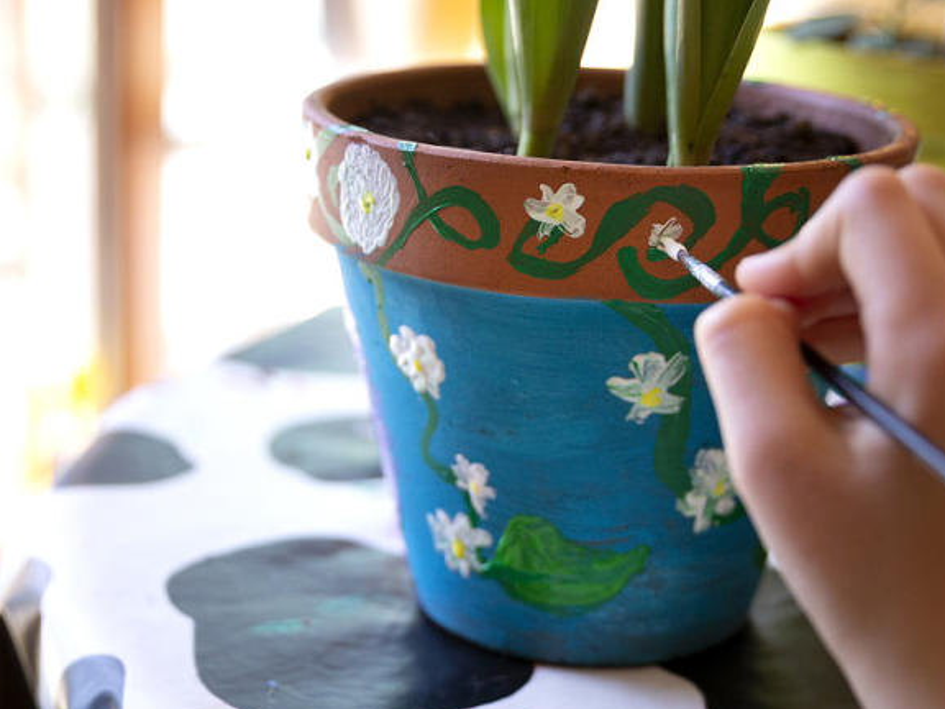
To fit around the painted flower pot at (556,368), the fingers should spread 15 centimetres.
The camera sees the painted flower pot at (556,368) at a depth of 47 centimetres.
